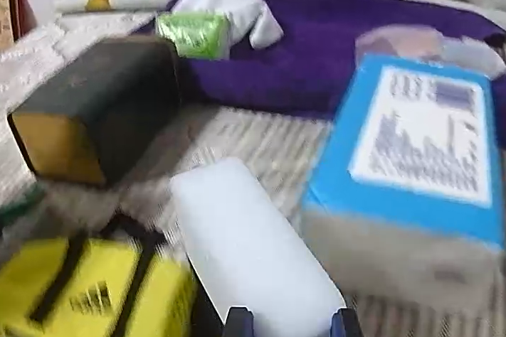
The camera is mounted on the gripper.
- Suppose the gripper picks items starting from the bottom of the frame and working up. Which of the blue tissue pack or the white foam block near (249, 257) does it pick first?
= the white foam block
- If the blue tissue pack stays put and the white foam block near (249, 257) is nudged sideways toward it, is the white foam block near (249, 257) nudged left or right?
= right
- If the white foam block near (249, 257) and the blue tissue pack are sorted by x with reverse=True, which ends up last, the blue tissue pack or the white foam block near (249, 257)?
= the white foam block
- If detections are sorted by top-left-origin y in ascending order, which comes first, the white foam block near (249, 257) or the blue tissue pack?
= the blue tissue pack
